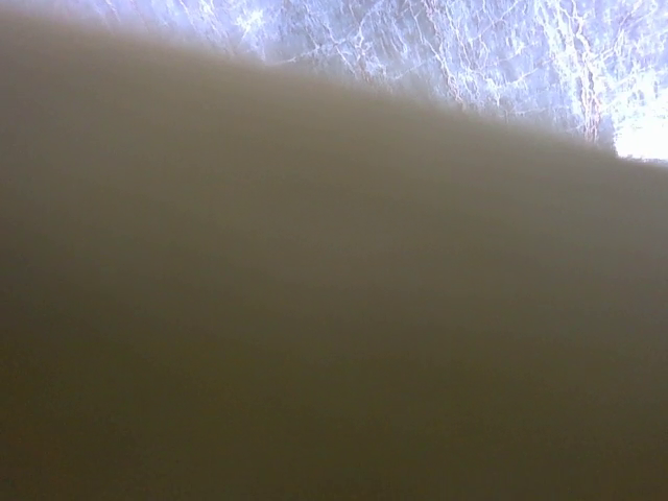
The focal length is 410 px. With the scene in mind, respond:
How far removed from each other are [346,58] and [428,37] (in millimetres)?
49

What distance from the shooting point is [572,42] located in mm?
199

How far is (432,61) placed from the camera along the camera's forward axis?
8.83 inches

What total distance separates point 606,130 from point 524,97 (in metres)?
0.045

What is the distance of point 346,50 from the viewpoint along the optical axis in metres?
0.238

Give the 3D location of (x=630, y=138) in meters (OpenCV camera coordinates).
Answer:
(0.150, -0.059, 0.209)

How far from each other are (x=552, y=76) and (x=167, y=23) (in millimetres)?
240

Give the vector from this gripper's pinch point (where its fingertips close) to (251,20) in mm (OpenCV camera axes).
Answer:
(-53, -160, 99)

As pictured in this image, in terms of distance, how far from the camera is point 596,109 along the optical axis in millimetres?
208

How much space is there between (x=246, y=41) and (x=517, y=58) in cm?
16.0

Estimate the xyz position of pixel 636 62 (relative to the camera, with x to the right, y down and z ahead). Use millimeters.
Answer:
(142, -91, 194)

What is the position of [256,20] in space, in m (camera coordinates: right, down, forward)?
(-0.051, -0.141, 0.247)

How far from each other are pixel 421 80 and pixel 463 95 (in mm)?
25

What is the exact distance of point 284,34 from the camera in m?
0.245

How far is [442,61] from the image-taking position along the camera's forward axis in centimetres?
22.3

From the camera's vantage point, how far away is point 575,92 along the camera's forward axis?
0.683ft

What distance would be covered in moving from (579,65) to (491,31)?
0.047 meters

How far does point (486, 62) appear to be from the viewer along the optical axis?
21.6 cm

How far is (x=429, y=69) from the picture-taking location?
0.745 feet
